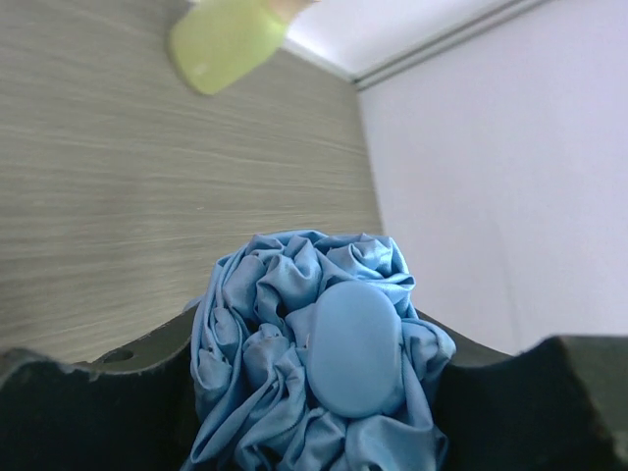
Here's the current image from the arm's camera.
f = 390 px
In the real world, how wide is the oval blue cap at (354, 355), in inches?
It measures about 0.7 inches.
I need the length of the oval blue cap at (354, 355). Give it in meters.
Looks like 0.028 meters.
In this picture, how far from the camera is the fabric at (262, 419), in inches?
2.9 inches or so.
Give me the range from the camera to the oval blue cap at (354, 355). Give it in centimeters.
Around 7.8 centimeters.
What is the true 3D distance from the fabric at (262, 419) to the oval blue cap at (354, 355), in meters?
0.022 meters or so.
